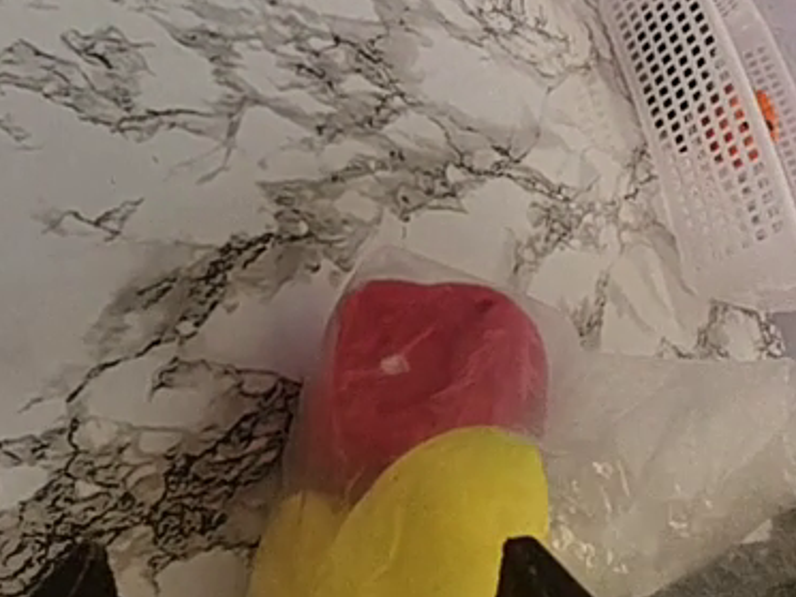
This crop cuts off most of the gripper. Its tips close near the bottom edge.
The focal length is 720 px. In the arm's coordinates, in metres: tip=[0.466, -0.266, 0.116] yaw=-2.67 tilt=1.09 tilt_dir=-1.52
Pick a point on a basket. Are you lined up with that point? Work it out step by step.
Basket: pixel (754, 215)
Where the gripper would land if lowered vertically: (62, 565)
Gap right in the picture ≈ 0.398 m
Gap up in the picture ≈ 0.193 m
Picture right, in the arm's axes = (cos(yaw), sin(yaw)) = (cos(-2.67), sin(-2.67)) = (-0.891, -0.454)
Picture up, in the arm's axes = (-sin(yaw), cos(yaw)) = (0.454, -0.891)
Move = gap right × picture right + gap up × picture up = 0.398 × (-0.891, -0.454) + 0.193 × (0.454, -0.891) = (-0.267, -0.353) m
Target = tip + move = (0.466, -0.266) + (-0.267, -0.353) = (0.199, -0.619) m
Distance to move = √((-0.267)² + (-0.353)²) = 0.443 m
Lined up (within 0.02 m)? 0.443 ≥ 0.02, so no
